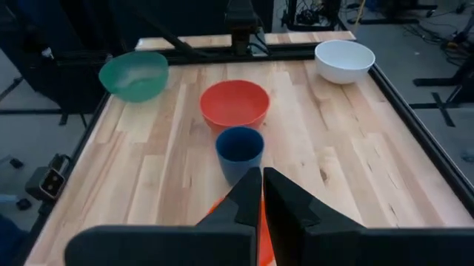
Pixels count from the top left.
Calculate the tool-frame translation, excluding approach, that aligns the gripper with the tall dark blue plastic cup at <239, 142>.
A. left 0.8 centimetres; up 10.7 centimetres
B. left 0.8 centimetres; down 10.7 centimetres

B

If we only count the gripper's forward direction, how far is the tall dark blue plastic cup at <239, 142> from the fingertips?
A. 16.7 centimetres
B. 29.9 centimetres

B

